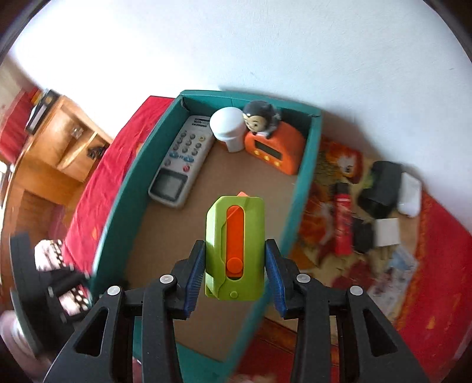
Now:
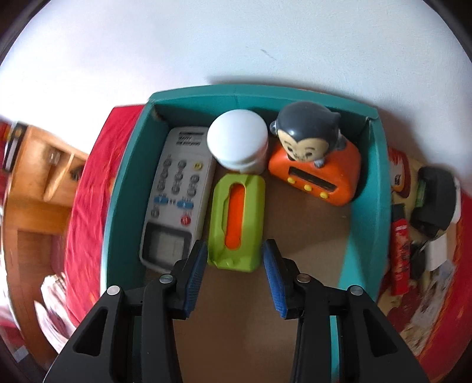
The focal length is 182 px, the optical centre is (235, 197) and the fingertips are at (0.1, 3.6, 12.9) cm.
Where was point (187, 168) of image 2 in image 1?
[195, 139]
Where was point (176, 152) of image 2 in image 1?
[190, 129]
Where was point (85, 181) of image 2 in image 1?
[115, 144]
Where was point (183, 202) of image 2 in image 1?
[187, 158]
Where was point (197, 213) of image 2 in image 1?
[195, 165]
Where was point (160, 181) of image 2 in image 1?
[176, 144]
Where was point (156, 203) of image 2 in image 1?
[170, 157]
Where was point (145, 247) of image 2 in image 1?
[154, 184]
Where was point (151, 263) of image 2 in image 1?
[155, 195]
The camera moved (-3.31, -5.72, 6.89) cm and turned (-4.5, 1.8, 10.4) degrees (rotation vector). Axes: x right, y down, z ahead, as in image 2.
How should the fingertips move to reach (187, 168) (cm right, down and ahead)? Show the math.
Same point in image 1: (195, 139)
Lens distortion: too large to triangulate
Estimated depth ≈ 14.6 cm
Right of the camera = (x - centre x) * depth / focal length = (187 - 235) * 14.6 / 182 = -3.9 cm
Down from the camera = (y - centre y) * depth / focal length = (168 - 197) * 14.6 / 182 = -2.3 cm
Offset = (right, down, depth) - fingertips = (-3.9, -2.3, 14.6) - (0.1, 3.6, 12.9) = (-4.0, -5.9, 1.7) cm
Between the fingers? no
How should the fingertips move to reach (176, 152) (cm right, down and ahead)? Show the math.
Same point in image 1: (190, 129)
Lens distortion: too large to triangulate
Estimated depth ≈ 15.1 cm
Right of the camera ≈ -5.2 cm
Down from the camera ≈ -3.9 cm
Offset = (right, down, depth) - fingertips = (-5.2, -3.9, 15.1) - (0.1, 3.6, 12.9) = (-5.3, -7.5, 2.2) cm
Between the fingers? no
